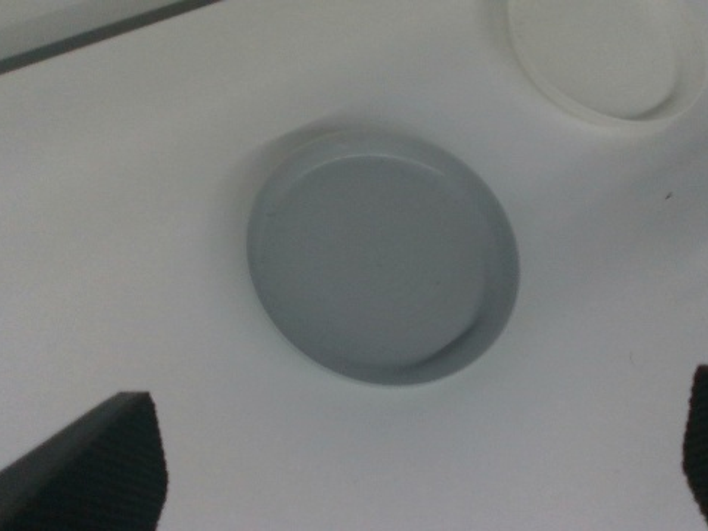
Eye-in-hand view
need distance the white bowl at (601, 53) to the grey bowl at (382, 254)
290 millimeters
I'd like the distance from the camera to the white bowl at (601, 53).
It's about 572 millimeters away.
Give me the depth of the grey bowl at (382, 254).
It's 452 millimeters away.
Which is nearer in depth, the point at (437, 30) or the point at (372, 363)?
The point at (372, 363) sits closer.
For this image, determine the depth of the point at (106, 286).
Maybe 417 millimeters.
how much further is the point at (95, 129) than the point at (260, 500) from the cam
82 millimeters more distance.
